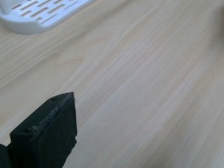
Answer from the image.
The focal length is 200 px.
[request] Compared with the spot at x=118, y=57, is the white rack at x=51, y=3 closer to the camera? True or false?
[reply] false
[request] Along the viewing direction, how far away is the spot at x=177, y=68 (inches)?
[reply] 7.2 inches
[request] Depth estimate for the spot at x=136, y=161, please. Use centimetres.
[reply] 14.0 centimetres
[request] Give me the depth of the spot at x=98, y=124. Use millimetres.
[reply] 157 millimetres
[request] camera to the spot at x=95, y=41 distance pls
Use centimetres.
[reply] 20.8 centimetres
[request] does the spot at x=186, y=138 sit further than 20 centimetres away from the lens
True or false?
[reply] false
